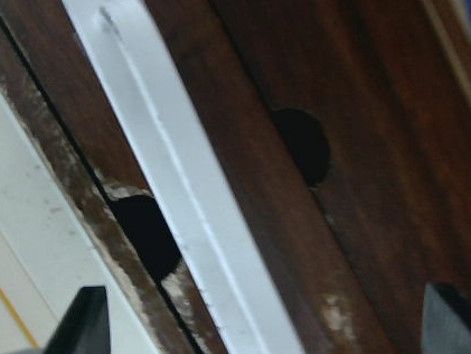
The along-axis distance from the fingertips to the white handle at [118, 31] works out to 1.6 inches.
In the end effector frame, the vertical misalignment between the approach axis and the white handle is 3.0 inches up.
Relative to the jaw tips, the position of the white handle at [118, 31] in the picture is higher.
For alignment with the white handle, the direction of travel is left.
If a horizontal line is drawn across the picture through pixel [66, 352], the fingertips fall above it.
